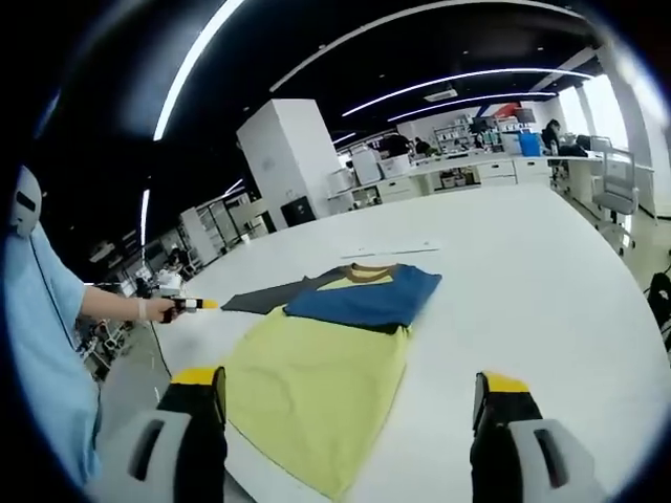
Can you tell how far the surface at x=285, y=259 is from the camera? 0.87 m
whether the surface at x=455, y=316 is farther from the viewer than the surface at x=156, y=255 no
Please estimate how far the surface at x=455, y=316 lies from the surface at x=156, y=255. 6.67 m
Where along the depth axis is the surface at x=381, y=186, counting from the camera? 2.33 m
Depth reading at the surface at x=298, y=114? 2.59 m
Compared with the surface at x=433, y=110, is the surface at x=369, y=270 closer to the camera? yes
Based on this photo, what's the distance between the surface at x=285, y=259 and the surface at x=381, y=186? 1.83 m
